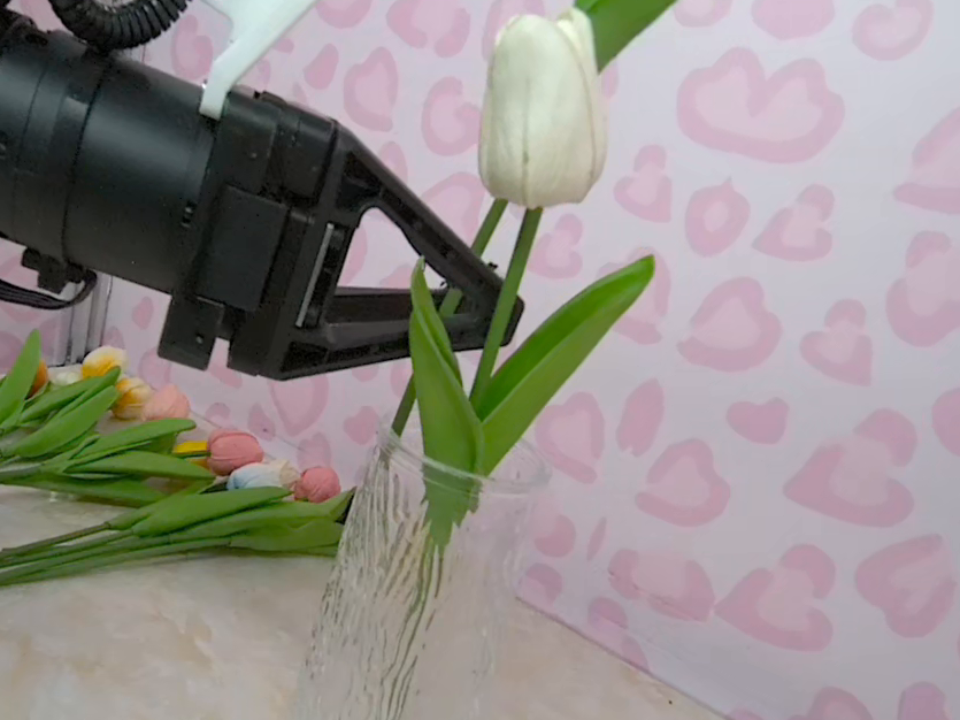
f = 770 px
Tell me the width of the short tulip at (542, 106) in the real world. 3.3 centimetres.
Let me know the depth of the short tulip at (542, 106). 19.9 centimetres.
